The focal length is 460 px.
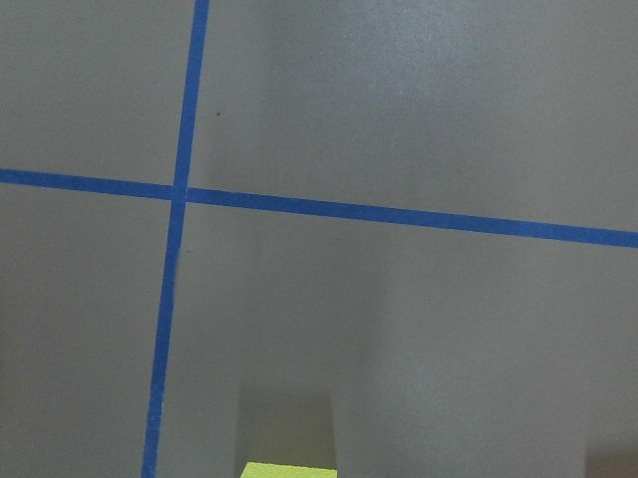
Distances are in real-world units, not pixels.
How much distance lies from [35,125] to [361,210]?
23.6 cm

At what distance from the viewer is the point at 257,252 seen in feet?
1.02

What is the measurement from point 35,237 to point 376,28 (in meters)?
0.28

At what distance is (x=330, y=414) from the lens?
1.000 ft

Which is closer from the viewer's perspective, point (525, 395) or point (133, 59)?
point (525, 395)

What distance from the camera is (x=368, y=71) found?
30.6 centimetres

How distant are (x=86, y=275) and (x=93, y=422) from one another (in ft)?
0.34

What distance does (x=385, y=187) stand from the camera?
304mm

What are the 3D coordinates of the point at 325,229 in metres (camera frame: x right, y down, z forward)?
(0.004, -0.005, 0.306)

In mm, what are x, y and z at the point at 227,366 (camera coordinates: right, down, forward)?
(-62, 88, 310)

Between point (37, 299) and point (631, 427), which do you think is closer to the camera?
point (631, 427)

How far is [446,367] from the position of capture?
0.30 metres

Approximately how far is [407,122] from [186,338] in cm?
20.7

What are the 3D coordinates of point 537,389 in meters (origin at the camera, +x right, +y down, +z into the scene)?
(0.141, 0.098, 0.295)

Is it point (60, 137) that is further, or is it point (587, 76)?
point (60, 137)

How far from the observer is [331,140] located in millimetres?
307

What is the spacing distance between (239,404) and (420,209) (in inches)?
6.99

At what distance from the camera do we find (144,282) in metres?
0.32

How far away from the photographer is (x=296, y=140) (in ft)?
1.01

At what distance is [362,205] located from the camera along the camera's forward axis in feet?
1.00

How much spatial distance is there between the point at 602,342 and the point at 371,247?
0.521ft
